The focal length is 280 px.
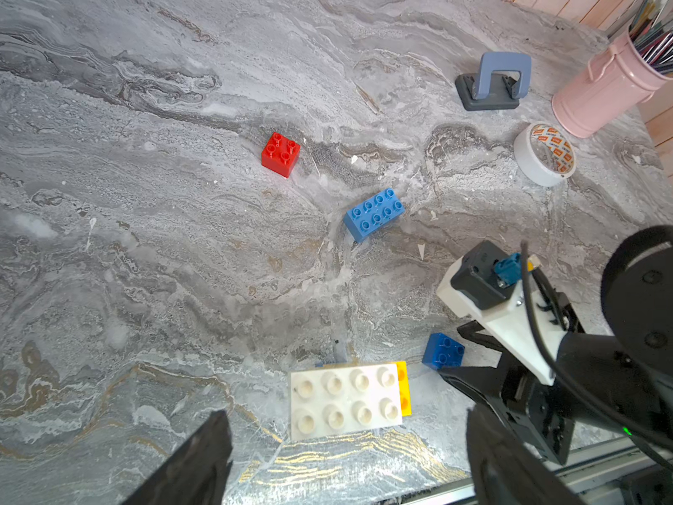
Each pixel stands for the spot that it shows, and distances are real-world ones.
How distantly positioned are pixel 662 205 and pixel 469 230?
411 millimetres

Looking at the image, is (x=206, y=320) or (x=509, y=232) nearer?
(x=206, y=320)

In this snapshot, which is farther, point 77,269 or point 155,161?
point 155,161

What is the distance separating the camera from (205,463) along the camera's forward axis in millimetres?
77

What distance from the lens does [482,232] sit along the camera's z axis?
0.36m

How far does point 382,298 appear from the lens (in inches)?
11.80

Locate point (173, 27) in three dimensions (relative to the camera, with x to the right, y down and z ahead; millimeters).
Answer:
(-189, -246, 345)

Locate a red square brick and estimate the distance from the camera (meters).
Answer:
(279, 154), 0.304 meters

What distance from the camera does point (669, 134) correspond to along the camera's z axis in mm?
527

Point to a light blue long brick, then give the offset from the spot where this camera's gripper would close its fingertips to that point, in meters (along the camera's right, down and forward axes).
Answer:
(374, 213), offset (0.037, -0.091, 0.212)

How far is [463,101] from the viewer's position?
414mm

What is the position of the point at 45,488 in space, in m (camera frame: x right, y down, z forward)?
(-0.204, 0.155, 0.204)

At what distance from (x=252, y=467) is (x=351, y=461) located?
84 mm

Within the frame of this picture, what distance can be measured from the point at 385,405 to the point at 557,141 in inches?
18.20

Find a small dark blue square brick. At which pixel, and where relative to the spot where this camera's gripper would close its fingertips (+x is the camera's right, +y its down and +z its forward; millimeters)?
(443, 350), offset (103, 40, 182)

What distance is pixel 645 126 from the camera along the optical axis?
0.52 meters

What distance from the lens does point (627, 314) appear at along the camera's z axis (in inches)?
4.80

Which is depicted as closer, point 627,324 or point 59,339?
point 627,324

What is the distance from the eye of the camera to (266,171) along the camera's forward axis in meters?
0.32

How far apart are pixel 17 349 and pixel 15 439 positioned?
0.197 feet
